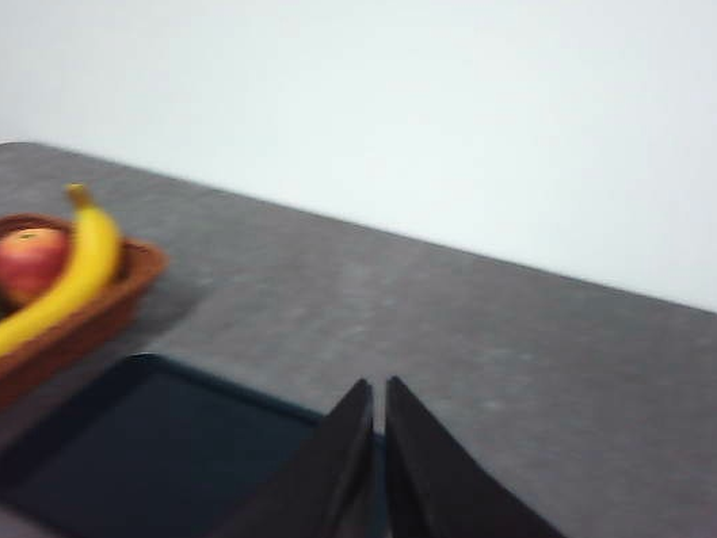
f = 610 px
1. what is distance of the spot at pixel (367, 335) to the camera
Roughly 23.8 in.
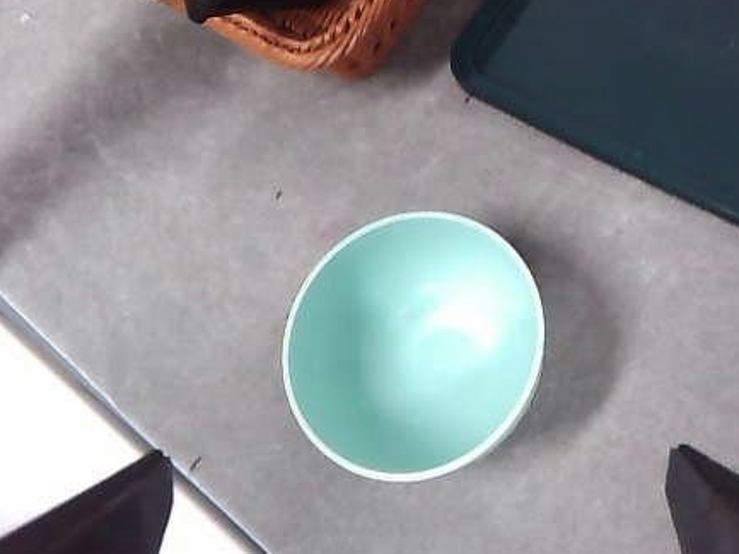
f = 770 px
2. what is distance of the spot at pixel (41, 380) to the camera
Roughly 18.7 in.
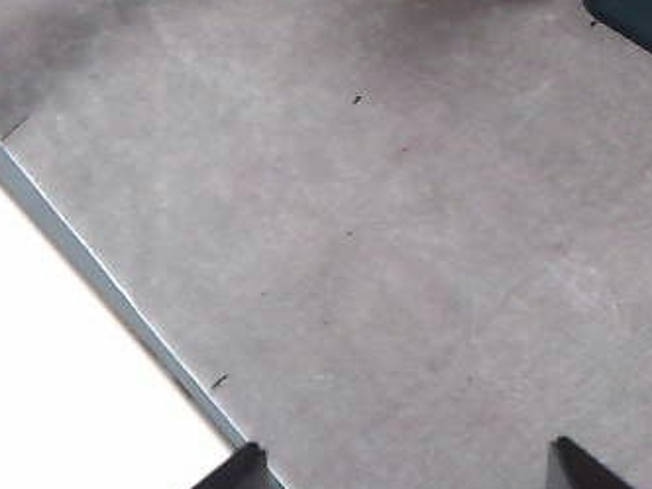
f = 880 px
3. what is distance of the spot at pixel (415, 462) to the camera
Roughly 14.1 in.
